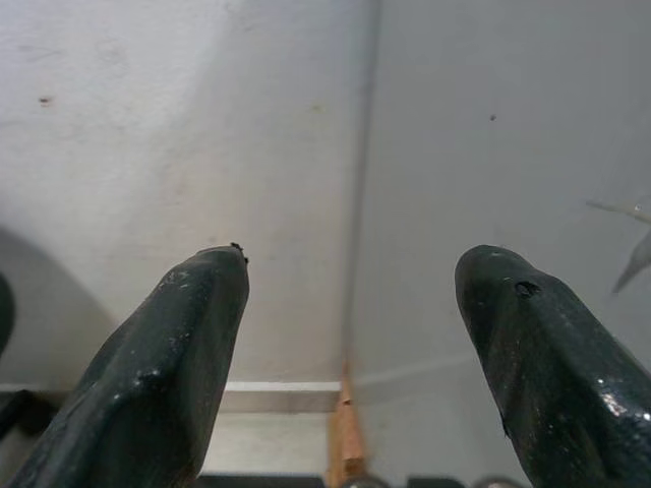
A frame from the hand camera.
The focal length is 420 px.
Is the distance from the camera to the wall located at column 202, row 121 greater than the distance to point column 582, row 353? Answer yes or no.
yes
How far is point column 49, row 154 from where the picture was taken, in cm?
57.0 centimeters
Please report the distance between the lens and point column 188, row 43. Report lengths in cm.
49.8 centimeters
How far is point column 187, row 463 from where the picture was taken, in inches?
2.7 inches
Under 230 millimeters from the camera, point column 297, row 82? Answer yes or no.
no
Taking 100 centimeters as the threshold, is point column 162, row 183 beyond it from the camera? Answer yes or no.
no
